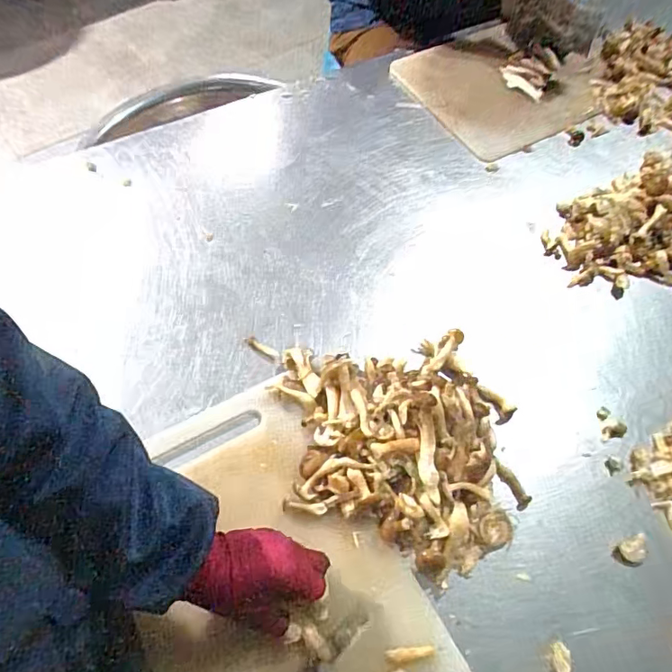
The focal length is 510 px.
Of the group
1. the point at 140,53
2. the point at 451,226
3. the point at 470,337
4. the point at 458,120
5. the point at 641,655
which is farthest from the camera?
the point at 140,53

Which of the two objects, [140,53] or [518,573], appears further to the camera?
[140,53]

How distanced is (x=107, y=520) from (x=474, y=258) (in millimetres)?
550

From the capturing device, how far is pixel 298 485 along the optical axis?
1.742ft

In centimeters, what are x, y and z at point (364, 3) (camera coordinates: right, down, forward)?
(6.1, -71.8, 109.3)

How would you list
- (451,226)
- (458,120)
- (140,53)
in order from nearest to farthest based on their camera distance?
(451,226), (458,120), (140,53)

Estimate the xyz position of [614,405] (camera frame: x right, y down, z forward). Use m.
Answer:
(0.331, 0.083, 0.602)

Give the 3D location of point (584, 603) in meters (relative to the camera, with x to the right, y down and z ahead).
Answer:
(0.244, 0.263, 0.499)

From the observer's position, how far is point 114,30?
2.173 metres

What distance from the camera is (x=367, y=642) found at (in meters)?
0.472

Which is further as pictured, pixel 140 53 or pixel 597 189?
pixel 140 53

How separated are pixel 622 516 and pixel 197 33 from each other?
96.99 inches

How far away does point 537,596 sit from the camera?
0.501 metres

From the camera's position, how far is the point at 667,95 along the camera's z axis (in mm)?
878

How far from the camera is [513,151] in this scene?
83.2 centimetres

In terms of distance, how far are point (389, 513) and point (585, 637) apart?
0.215m

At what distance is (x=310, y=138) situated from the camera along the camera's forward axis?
86.4cm

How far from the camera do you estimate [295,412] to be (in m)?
0.583

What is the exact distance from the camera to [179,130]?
821 mm

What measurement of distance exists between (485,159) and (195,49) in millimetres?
1891

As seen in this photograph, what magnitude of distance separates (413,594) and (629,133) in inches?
31.70

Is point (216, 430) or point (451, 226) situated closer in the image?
point (216, 430)

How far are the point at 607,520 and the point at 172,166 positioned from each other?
75.2 centimetres
